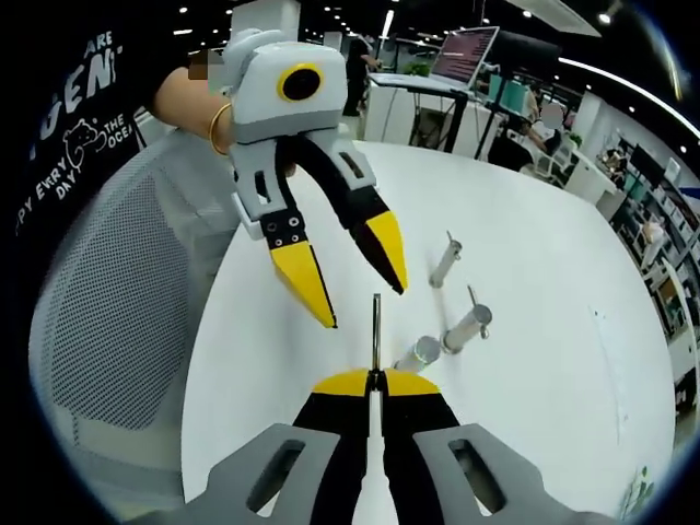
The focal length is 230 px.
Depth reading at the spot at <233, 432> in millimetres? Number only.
134

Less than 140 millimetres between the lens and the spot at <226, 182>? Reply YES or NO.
NO.

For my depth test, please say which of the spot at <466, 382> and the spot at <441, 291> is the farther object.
spot at <441, 291>

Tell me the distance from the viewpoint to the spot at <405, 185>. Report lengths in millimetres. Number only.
383

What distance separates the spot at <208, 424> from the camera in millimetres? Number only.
132

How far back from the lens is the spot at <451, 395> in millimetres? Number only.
177

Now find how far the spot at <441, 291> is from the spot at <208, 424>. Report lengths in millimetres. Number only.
276

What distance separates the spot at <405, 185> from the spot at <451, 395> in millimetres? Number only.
331

